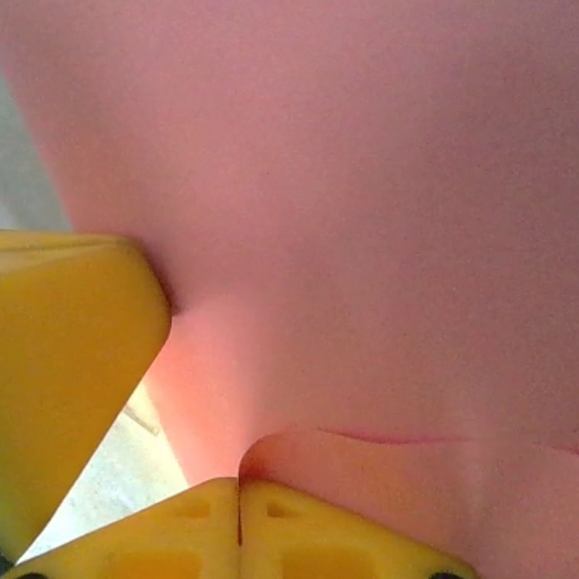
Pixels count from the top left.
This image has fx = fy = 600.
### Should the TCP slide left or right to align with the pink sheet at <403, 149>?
right

